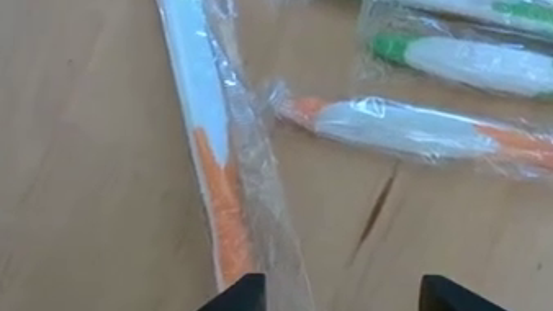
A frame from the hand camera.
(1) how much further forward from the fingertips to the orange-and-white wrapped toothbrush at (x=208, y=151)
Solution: Around 5.2 cm to go.
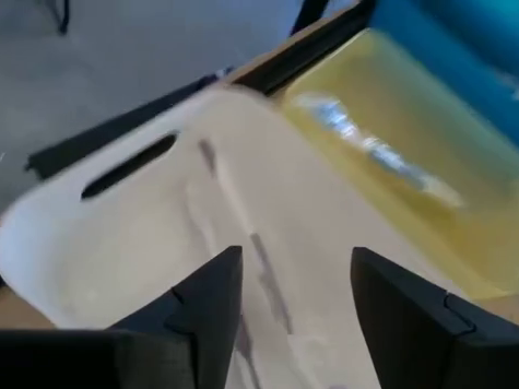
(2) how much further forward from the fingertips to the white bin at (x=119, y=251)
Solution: Around 8.5 cm to go.
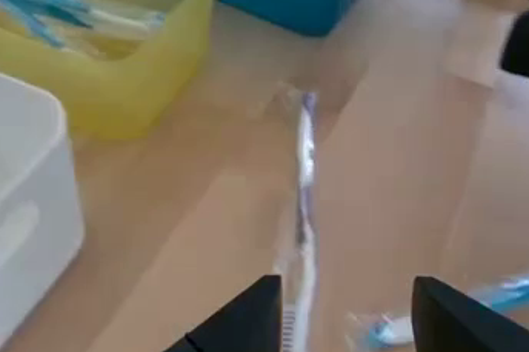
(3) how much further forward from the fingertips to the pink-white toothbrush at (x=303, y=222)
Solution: Around 16.7 cm to go.
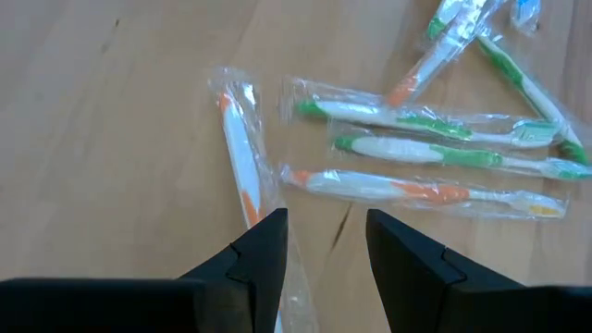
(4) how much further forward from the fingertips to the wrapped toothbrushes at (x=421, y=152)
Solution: Around 8.4 cm to go.
